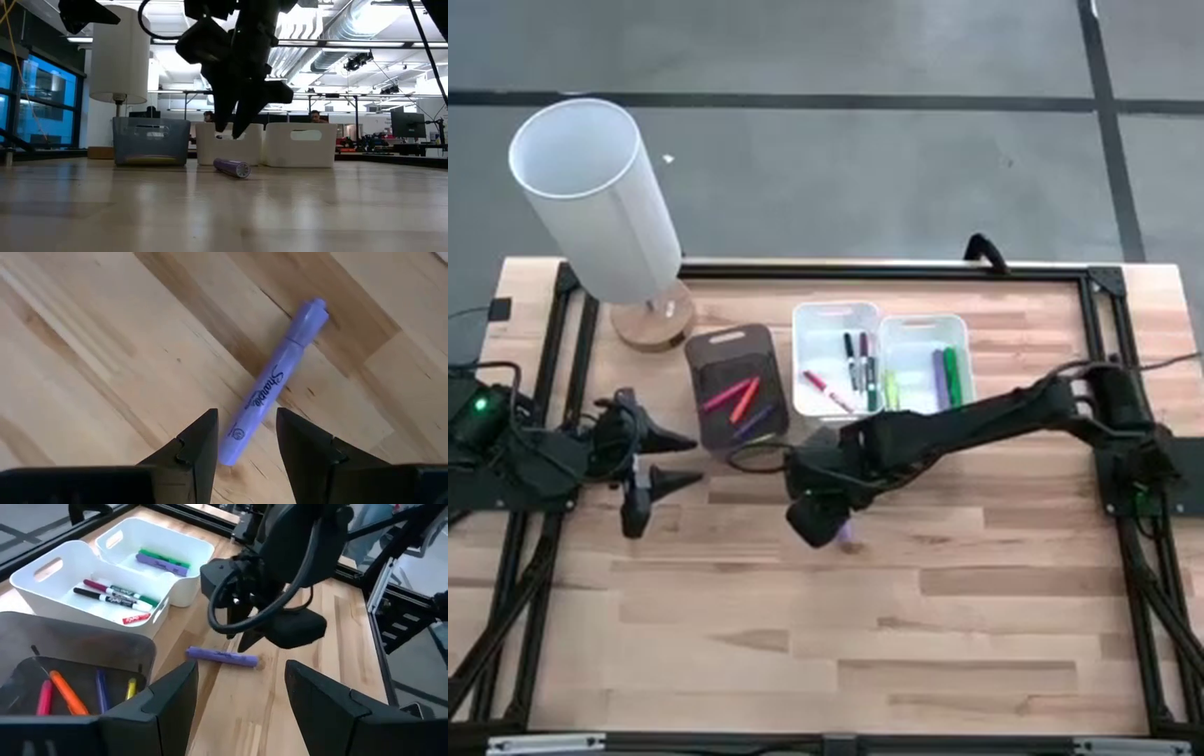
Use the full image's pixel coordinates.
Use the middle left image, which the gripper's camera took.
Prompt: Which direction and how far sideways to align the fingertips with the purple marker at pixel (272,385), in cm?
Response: Right by 1.7 centimeters.

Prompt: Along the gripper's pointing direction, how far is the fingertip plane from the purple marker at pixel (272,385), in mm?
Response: Around 36 millimeters.

